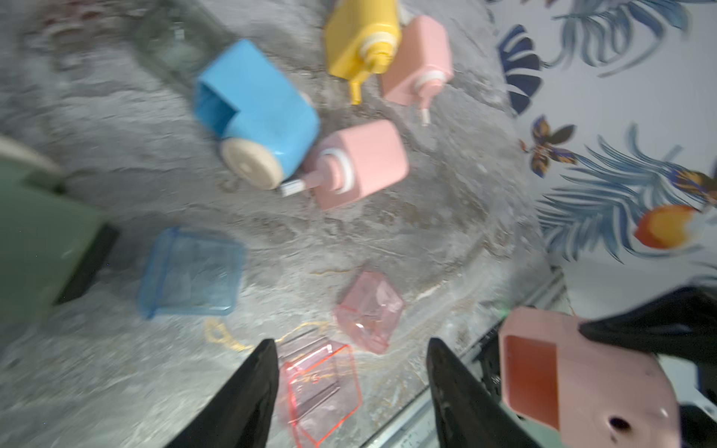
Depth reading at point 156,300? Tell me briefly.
150 millimeters or so.
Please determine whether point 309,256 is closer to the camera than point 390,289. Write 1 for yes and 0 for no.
1
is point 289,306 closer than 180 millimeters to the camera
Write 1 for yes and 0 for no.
0
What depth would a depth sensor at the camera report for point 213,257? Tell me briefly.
Its depth is about 173 millimeters.
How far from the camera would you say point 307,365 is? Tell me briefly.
The depth is 223 millimeters.
